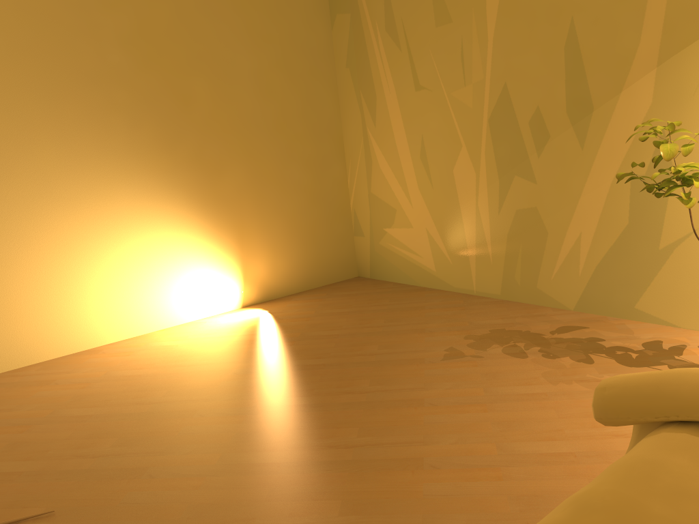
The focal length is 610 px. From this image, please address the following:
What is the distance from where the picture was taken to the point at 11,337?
2.84m

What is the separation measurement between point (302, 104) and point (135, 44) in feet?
3.37

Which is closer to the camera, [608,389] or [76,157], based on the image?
[608,389]

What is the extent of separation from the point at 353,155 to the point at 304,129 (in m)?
0.36

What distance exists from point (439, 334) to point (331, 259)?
140cm

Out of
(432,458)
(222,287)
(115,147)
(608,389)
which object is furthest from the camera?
(222,287)

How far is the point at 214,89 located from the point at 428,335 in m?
1.82

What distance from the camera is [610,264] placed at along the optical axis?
2.62 meters

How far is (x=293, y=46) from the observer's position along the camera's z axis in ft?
11.9

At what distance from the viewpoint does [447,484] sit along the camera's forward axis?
1.52 metres

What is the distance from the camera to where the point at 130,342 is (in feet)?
10.2

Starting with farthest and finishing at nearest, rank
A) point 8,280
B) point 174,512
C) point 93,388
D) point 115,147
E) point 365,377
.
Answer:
1. point 115,147
2. point 8,280
3. point 93,388
4. point 365,377
5. point 174,512

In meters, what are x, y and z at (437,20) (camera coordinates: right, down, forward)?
(0.45, -1.25, 3.12)

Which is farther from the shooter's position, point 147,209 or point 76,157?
point 147,209

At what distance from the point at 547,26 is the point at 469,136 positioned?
648 millimetres

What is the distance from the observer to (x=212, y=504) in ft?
5.06

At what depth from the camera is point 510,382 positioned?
6.87ft

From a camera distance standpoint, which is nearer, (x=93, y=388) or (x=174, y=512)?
(x=174, y=512)

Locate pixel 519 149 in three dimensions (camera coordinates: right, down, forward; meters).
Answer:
(0.81, -0.54, 2.88)

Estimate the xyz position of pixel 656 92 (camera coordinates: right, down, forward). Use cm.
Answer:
(118, -65, 233)

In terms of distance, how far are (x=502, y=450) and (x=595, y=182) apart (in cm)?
143

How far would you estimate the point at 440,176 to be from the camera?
10.9 feet

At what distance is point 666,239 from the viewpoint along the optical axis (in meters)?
2.41
